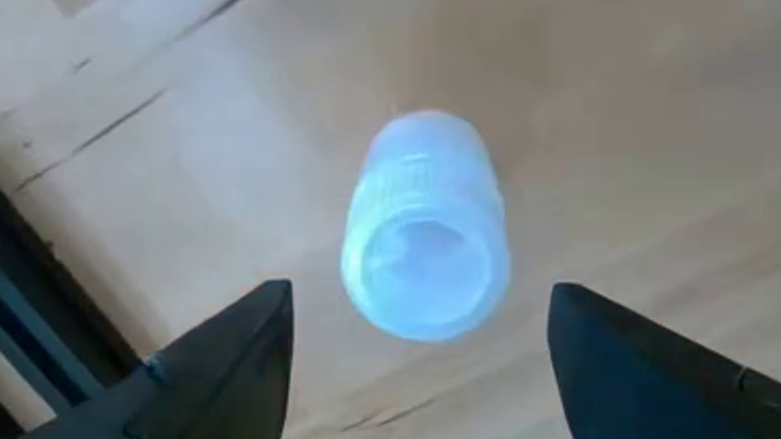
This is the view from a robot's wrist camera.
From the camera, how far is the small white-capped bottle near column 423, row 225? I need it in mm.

Estimated at 123 millimetres.

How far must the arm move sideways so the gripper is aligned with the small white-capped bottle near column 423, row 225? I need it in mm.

About 1 millimetre left.

